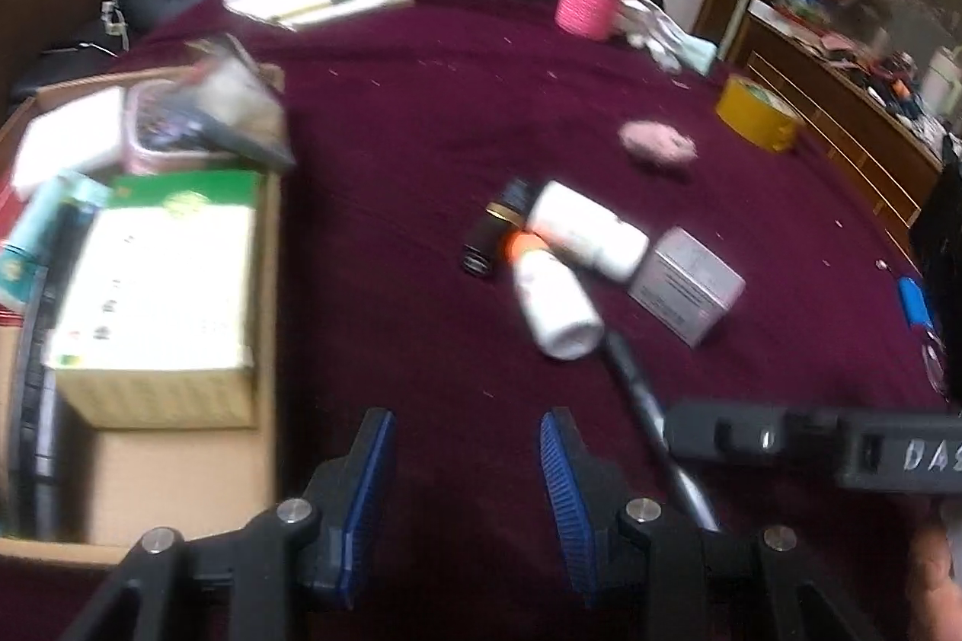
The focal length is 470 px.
To widen the gap between the small dark bottle seen at (498, 227) and the yellow tape roll by moving only the small dark bottle seen at (498, 227), should it be shoved left or right in the image?
left

Suppose the picture is mirrored top-to-bottom. Is the small dark bottle seen at (498, 227) then to the right or left of the pink tuft?
left

